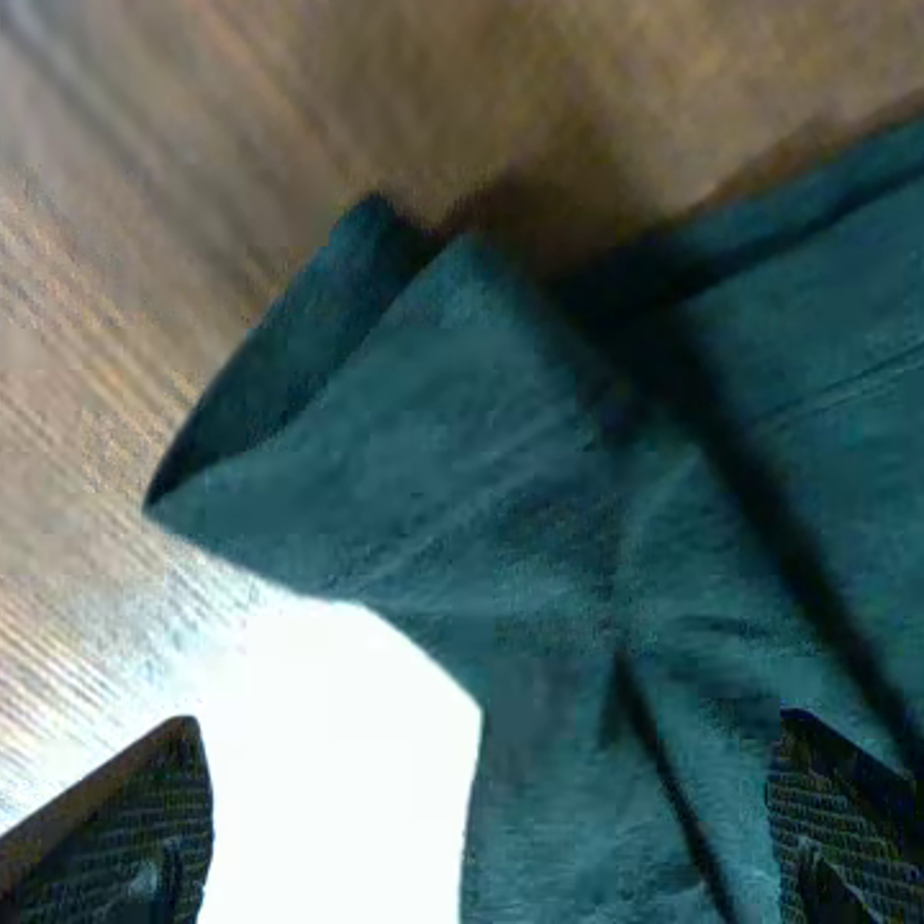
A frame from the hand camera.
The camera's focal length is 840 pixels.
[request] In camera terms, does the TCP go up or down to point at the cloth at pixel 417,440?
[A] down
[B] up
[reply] [B]
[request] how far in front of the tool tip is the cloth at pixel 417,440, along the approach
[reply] 0.9 inches
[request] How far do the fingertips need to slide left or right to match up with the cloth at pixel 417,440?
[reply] 0.3 inches to the left
